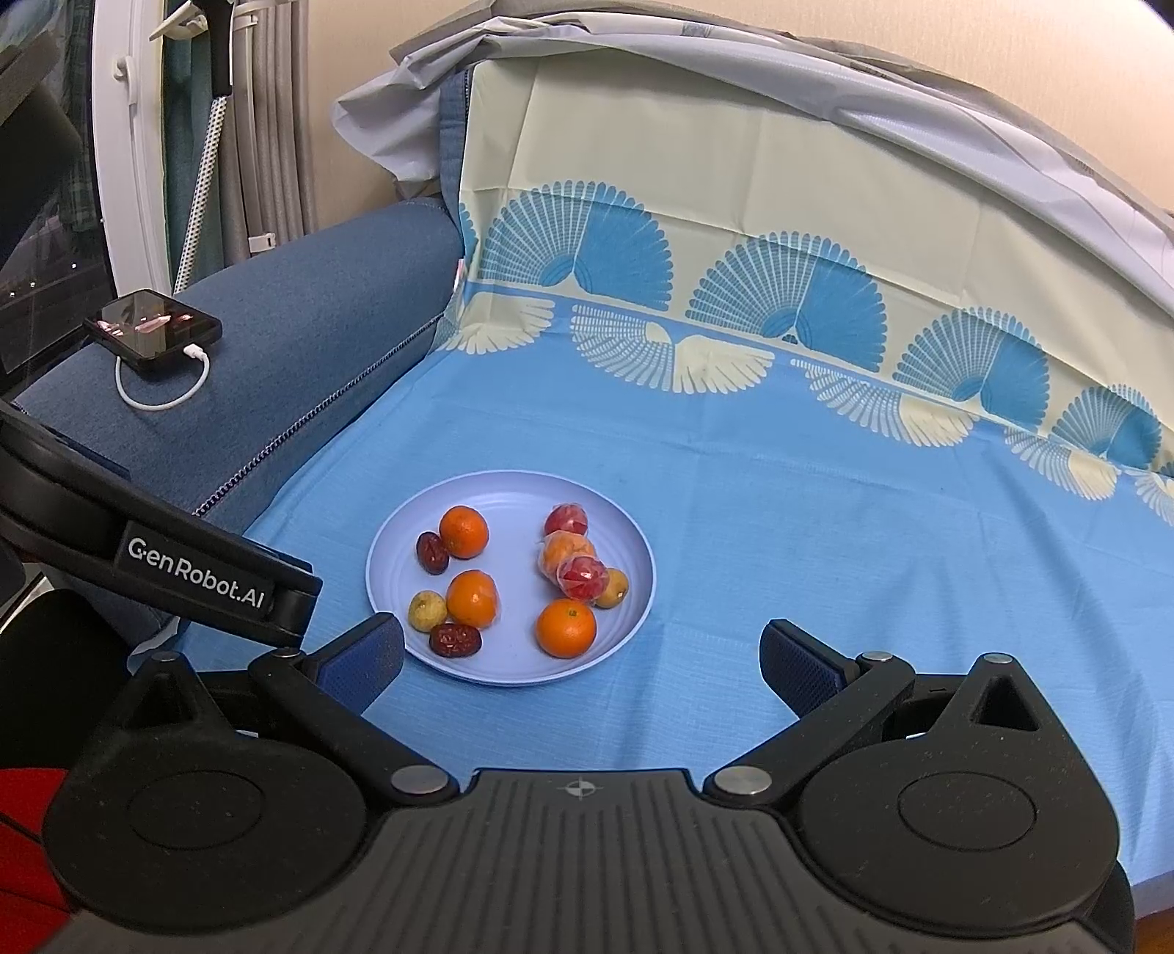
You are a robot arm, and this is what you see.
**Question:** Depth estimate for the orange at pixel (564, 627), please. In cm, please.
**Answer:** 32.5

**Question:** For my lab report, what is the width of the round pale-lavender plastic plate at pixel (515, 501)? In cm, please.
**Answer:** 19.5

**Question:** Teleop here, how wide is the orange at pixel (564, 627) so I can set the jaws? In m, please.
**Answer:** 0.036

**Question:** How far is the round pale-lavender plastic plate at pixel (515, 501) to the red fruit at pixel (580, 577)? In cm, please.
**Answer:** 12.4

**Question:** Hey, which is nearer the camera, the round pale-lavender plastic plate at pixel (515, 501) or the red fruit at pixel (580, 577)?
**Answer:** red fruit

